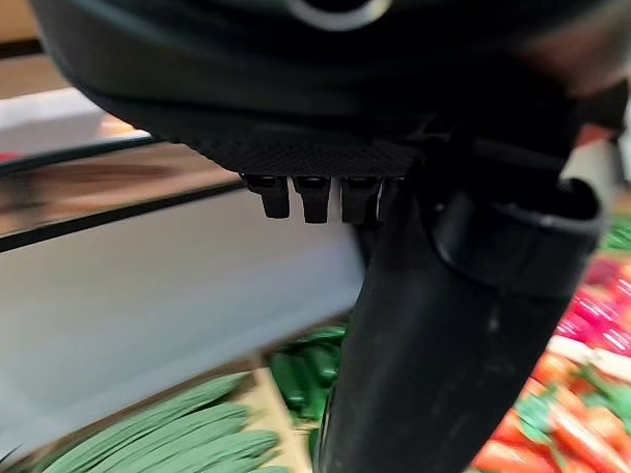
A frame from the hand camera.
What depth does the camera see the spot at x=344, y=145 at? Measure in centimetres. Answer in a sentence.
From the viewpoint of this photo, the spot at x=344, y=145 is 6.1 centimetres away.
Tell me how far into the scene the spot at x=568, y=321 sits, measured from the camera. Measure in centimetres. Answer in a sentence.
The z-distance from the camera to the spot at x=568, y=321 is 44.4 centimetres.
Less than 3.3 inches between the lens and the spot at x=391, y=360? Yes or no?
Yes.
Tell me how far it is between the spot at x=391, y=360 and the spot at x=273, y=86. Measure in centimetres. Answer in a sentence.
Taking depth into account, the spot at x=391, y=360 and the spot at x=273, y=86 are 5.2 centimetres apart.
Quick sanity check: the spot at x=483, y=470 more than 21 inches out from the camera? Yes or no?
No.
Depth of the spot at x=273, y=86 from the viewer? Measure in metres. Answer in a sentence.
Looking through the camera, the spot at x=273, y=86 is about 0.048 metres away.
